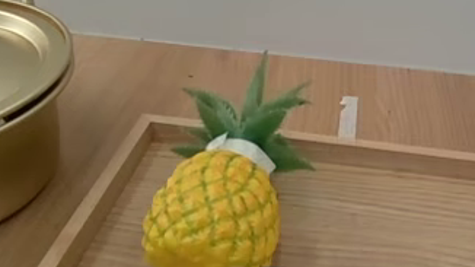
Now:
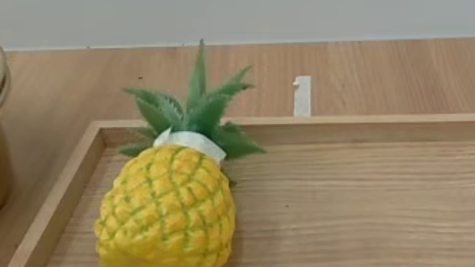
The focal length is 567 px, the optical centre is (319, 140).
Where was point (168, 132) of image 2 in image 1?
[223, 137]
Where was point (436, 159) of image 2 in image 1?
out of view
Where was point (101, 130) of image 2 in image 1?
[151, 124]
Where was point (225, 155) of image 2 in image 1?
[274, 167]
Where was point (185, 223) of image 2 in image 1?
[235, 232]
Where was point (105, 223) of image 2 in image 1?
[156, 220]
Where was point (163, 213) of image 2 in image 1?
[215, 219]
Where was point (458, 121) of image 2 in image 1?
out of view
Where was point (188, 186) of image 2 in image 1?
[241, 195]
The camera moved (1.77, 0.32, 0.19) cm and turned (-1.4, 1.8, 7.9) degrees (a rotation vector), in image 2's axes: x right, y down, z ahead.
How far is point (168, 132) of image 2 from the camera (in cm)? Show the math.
Same point in image 1: (223, 137)
Lens distortion: small
Without the rotation = (223, 137) rotated by (1.4, -1.8, -7.9) degrees = (204, 138)
Parallax in x = 204 − 168 = 36 px
Pixels from centre = 204 − 319 = -115 px
Depth = (focal length × move right − pixels from centre × move ahead) / parallax = (567 × 1.77 − (-115) × 0.19) / 36 = (1003.59 − (-21.85)) / 36 = 1025.44 / 36 = 28.5 cm
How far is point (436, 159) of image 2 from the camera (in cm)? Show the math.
Same point in image 1: out of view, so can't triangulate
Depth by eye ≈ 33.7 cm
